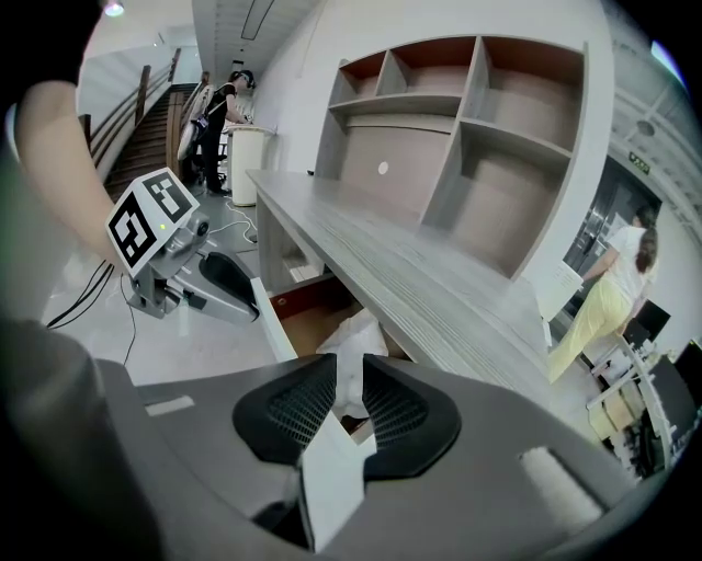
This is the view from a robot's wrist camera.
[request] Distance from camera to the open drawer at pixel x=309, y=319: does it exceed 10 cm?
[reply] yes
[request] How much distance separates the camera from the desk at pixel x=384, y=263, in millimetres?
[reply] 173 mm
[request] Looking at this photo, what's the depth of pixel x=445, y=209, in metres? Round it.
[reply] 0.43 m
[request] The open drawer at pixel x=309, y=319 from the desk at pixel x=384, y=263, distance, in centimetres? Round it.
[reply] 15 cm
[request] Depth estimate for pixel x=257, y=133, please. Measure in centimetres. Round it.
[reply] 106 cm
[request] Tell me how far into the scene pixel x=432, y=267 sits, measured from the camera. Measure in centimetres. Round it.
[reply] 20 cm
